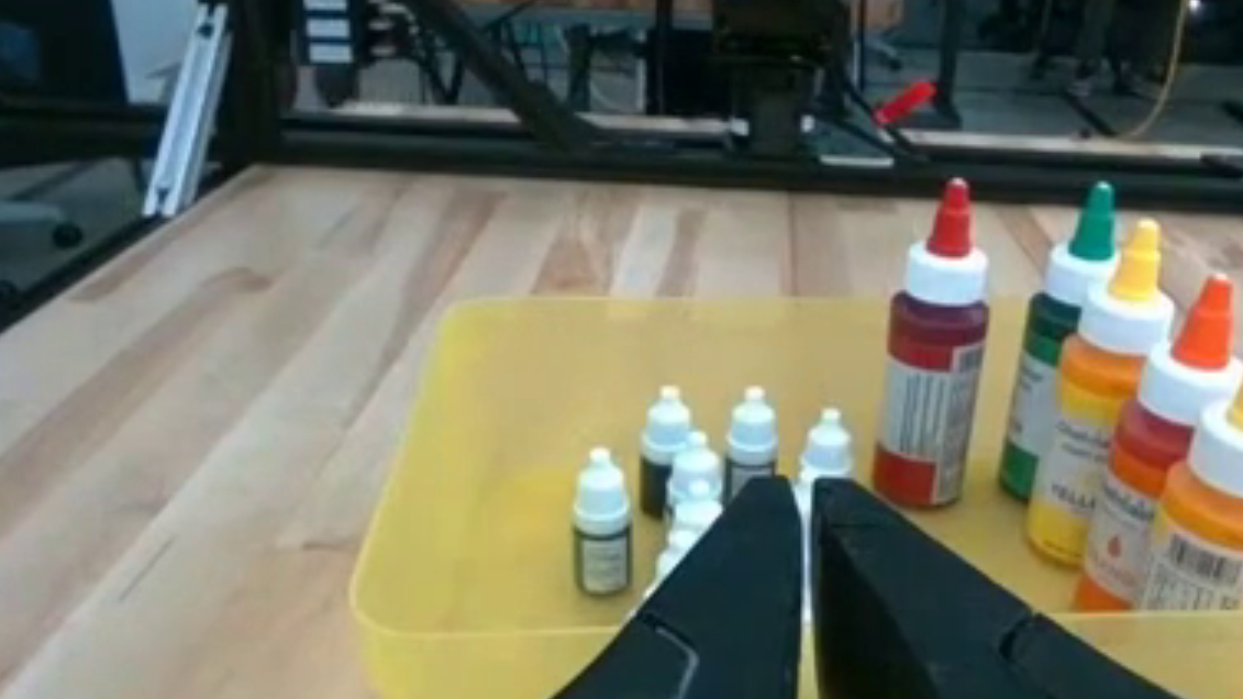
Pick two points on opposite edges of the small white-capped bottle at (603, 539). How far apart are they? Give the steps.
Actual span ≈ 4.9 cm
Edges: (603, 450), (603, 595)
Span in pixels = 595 − 450 = 145 px
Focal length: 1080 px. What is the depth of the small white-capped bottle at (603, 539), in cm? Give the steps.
Distance = focal length × actual span / span in pixels = 1080 × 4.9 / 145 = 36.5 cm
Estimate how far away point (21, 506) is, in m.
0.377
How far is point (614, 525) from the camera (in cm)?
34.1
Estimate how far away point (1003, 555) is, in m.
0.378
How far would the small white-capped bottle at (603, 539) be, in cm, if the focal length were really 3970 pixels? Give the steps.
Distance = focal length × actual span / span in pixels = 3970 × 4.9 / 145 = 134.2 cm
